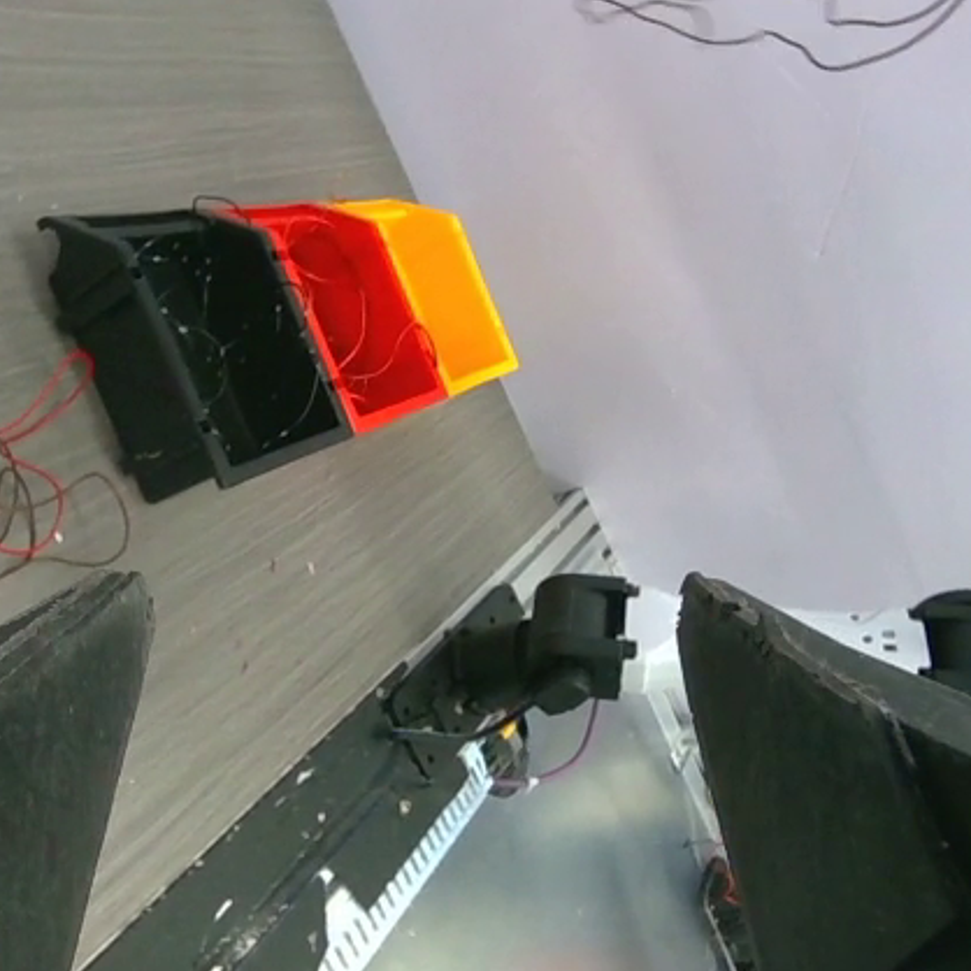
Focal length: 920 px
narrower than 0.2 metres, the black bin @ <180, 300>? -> yes
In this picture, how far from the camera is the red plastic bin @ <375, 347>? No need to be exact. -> 68 centimetres, roughly.
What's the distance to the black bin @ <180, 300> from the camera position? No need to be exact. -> About 58 centimetres from the camera.
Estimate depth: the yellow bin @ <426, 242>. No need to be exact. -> Somewhere near 77 centimetres.
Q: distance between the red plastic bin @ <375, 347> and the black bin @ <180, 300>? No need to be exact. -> 15 centimetres or so.
